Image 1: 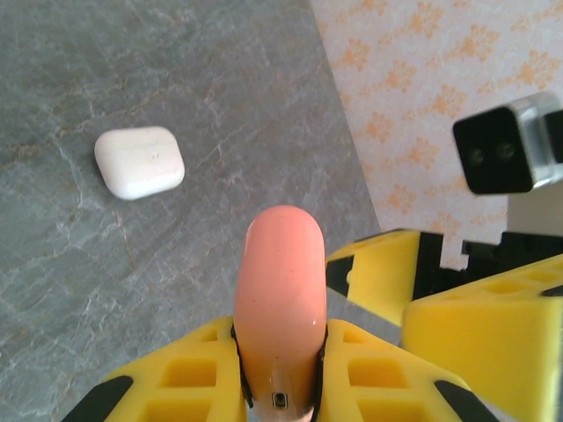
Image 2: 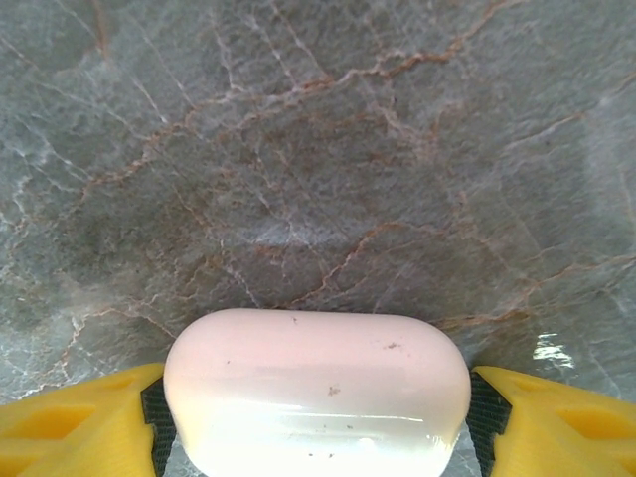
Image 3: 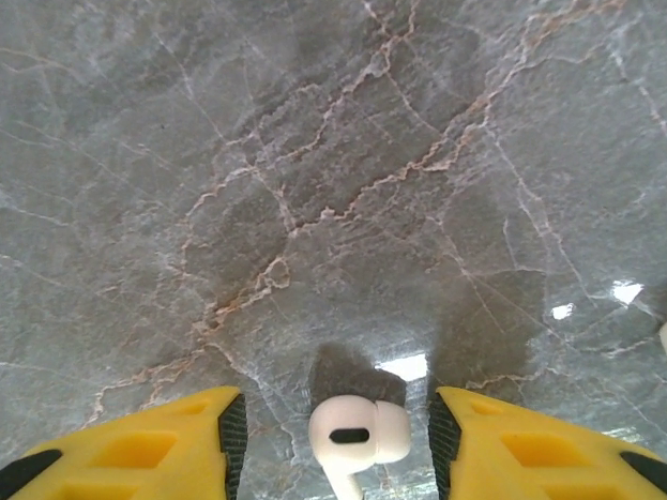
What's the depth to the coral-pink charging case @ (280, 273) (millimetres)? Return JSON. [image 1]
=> {"value_mm": 73}
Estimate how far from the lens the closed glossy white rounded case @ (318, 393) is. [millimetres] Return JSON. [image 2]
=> {"value_mm": 72}
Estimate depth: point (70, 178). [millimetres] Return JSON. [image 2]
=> {"value_mm": 72}
